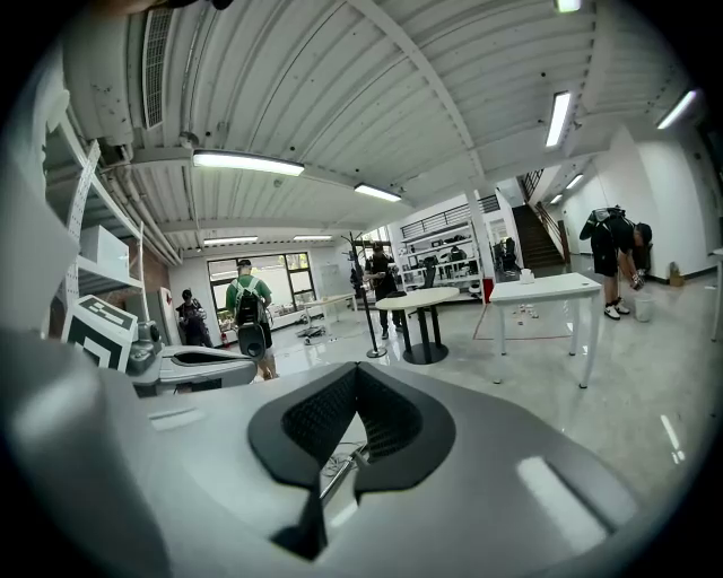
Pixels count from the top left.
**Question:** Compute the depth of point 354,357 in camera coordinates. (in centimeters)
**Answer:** About 225.1 centimeters.

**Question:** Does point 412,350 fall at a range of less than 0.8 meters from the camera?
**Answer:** no

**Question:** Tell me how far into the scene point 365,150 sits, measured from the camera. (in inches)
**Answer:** It's 78.7 inches away.

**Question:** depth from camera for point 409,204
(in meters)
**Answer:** Close to 3.933 meters.

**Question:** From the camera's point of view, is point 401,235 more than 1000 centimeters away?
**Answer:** no

